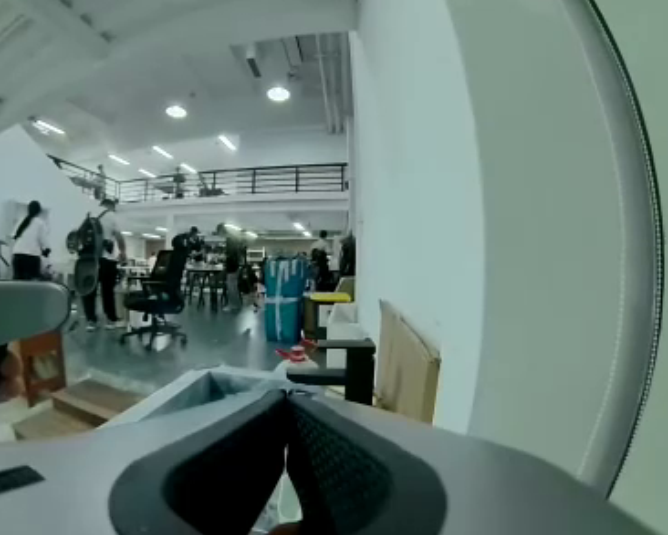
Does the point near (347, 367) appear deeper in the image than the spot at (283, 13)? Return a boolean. false
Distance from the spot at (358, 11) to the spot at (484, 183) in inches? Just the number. 73.0
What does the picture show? A gripper's dark fingertips are in front of a large, bright workspace with people standing around, a black office chair, a tall blue wrapped object and a railed upper level.
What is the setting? It is a large indoor workspace with a high white ceiling and a railed upper level.
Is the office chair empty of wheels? No, it has wheels.
